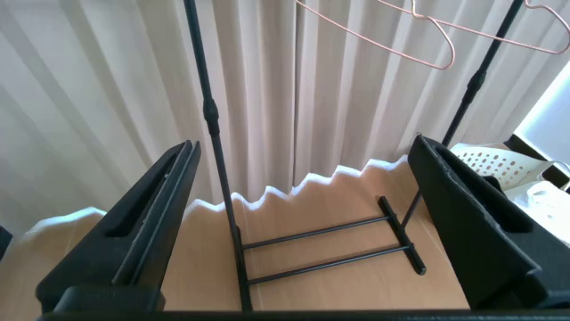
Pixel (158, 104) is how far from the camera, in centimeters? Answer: 108.8cm
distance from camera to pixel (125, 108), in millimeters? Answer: 1046mm
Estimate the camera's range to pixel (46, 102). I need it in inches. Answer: 38.5in
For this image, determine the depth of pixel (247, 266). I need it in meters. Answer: 1.281m
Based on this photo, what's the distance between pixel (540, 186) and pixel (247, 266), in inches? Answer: 47.7in
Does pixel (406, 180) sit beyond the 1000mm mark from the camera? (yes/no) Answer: yes
